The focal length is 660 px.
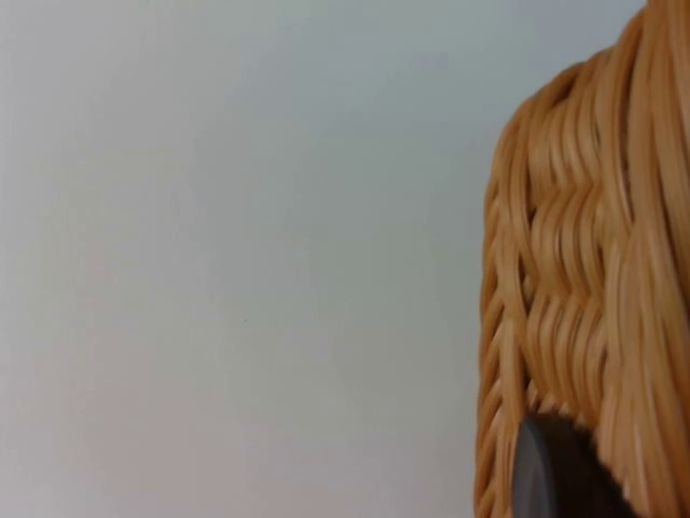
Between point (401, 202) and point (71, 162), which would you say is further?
point (401, 202)

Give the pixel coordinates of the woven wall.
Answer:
(581, 271)

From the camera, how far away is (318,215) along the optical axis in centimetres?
27.1

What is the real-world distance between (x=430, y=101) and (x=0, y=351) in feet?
0.66

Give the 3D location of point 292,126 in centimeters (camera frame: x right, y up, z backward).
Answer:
(-2.3, 5.9, -27.3)

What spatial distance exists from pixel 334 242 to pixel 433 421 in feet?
0.28

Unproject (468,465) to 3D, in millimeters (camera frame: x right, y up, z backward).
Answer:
(49, -80, -275)

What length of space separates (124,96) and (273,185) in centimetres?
6.4

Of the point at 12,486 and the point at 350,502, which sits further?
the point at 350,502

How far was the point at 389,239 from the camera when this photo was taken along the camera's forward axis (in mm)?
281

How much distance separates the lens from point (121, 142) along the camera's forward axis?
246 mm

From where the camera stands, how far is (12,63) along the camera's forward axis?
237 millimetres

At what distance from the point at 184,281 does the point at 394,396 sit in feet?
0.31

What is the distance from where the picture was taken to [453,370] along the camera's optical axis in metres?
0.28

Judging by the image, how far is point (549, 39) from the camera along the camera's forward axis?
13.11 inches

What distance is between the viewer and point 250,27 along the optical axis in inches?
10.80

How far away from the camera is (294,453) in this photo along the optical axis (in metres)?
0.25
